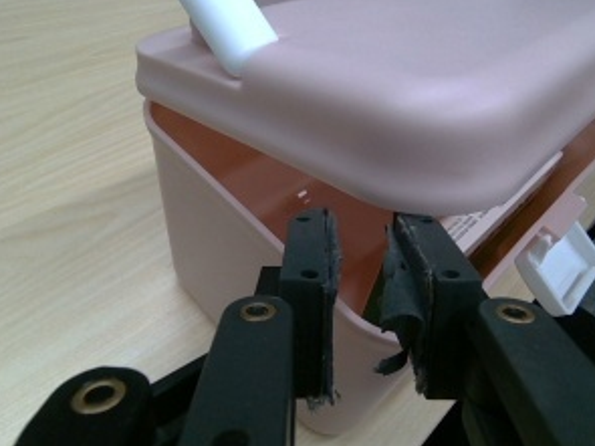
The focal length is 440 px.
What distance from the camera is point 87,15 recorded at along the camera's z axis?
1.565 feet

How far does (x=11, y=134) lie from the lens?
0.35 meters

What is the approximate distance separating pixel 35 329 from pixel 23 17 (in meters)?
0.36

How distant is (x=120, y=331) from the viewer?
255 mm

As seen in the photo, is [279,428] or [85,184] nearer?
[279,428]

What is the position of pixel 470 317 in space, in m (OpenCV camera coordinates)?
(0.030, 0.016, 0.073)

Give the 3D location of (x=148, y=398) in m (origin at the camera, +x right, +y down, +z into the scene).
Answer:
(-0.020, 0.024, 0.060)

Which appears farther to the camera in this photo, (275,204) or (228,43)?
(275,204)

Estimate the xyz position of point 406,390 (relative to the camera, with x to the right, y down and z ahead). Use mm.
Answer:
(63, 97, 250)

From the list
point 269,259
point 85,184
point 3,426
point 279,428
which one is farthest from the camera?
point 85,184

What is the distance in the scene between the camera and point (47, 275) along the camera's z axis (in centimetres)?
27.2

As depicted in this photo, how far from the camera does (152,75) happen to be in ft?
0.58

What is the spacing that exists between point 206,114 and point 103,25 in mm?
389

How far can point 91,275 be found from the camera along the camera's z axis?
27.6cm

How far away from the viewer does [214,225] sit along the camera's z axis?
0.597ft

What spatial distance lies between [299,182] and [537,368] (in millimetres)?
256

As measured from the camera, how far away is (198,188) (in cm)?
17.4

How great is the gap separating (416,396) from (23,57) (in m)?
0.44

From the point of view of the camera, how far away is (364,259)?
29.6cm

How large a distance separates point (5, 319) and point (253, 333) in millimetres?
244

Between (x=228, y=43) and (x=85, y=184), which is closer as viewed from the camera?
(x=228, y=43)

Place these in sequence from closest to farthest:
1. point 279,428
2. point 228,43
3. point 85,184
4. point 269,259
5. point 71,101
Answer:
point 279,428 → point 228,43 → point 269,259 → point 85,184 → point 71,101
